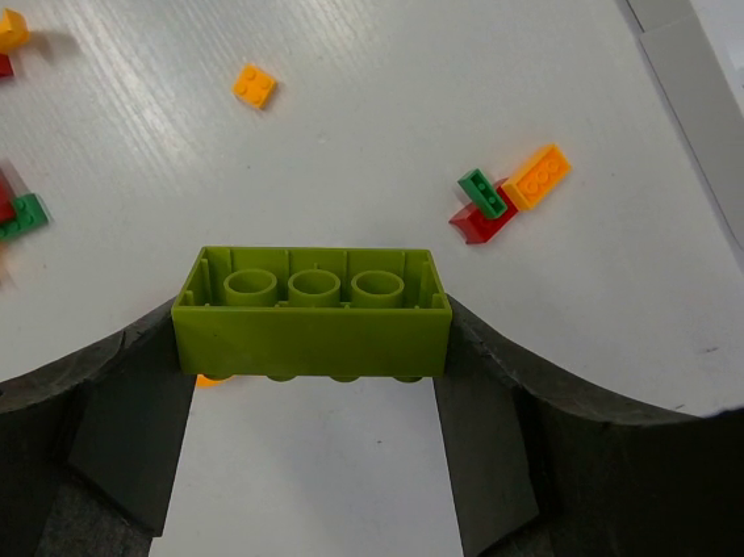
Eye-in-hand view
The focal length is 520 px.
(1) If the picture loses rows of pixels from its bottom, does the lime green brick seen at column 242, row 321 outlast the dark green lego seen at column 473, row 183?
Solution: No
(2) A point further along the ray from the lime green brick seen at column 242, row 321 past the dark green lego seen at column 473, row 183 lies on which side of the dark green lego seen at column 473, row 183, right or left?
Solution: Right
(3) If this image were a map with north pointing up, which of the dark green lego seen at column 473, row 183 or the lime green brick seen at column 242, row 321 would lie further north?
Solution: The dark green lego
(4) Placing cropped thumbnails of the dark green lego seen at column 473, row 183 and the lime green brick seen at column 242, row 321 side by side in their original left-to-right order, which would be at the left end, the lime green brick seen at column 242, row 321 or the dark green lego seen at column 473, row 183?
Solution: The lime green brick
